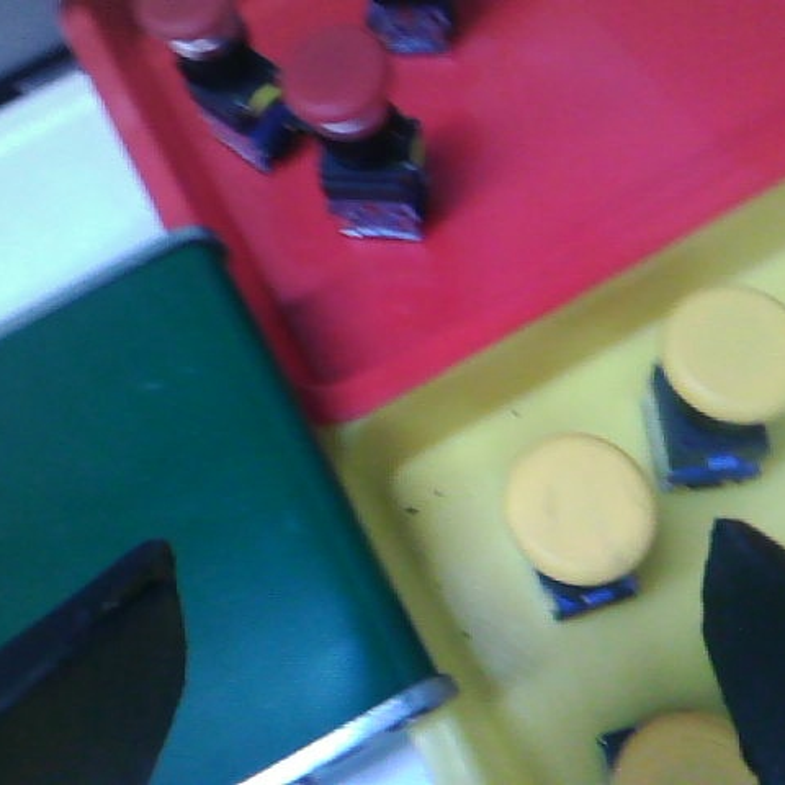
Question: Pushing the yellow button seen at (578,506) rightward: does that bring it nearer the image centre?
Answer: no

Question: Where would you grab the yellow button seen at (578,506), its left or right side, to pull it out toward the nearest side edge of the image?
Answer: right

